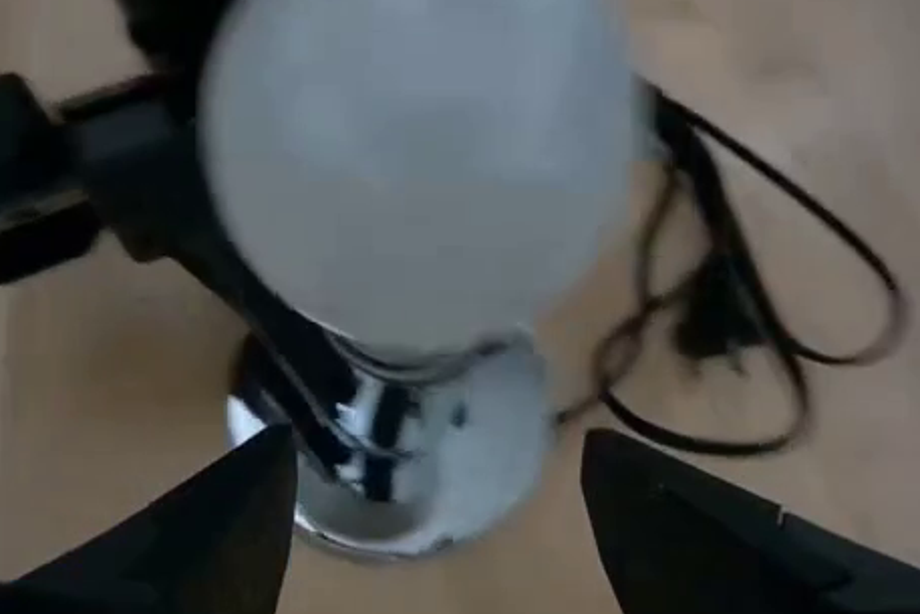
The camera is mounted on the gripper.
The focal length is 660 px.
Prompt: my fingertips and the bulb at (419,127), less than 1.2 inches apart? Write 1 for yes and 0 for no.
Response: 0

